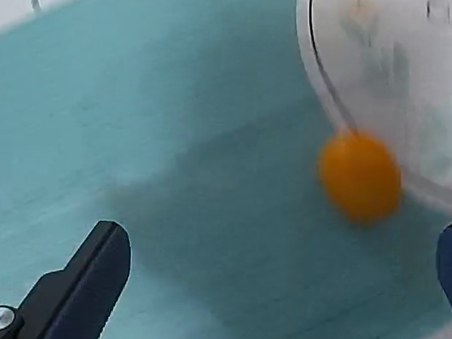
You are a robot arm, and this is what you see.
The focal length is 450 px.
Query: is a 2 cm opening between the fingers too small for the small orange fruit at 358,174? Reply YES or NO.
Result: YES
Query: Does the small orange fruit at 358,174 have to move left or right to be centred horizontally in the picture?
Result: left
